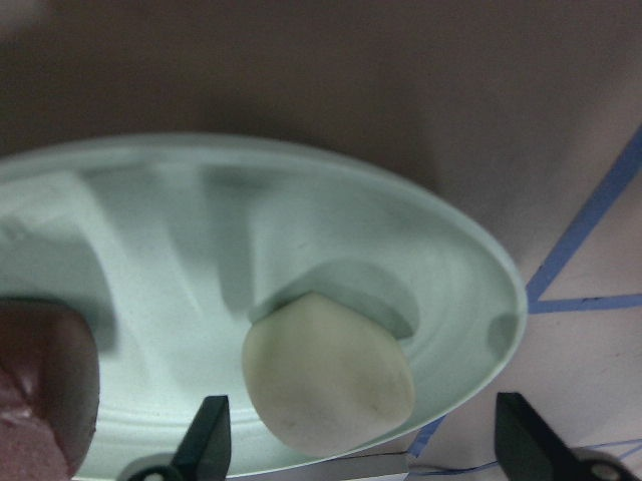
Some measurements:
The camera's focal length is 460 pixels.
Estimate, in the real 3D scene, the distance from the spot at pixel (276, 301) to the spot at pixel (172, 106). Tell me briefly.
roughly 76 mm
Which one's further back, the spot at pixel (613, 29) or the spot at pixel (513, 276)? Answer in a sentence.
The spot at pixel (513, 276), it's more distant.
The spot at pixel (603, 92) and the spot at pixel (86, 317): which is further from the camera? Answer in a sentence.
That would be the spot at pixel (86, 317).
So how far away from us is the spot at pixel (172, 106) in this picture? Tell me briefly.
Approximately 99 mm.
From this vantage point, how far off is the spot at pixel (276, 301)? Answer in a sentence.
I'd say 155 mm.
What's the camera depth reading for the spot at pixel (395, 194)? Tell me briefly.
About 102 mm from the camera.
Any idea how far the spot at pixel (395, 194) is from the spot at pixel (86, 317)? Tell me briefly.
Close to 107 mm.
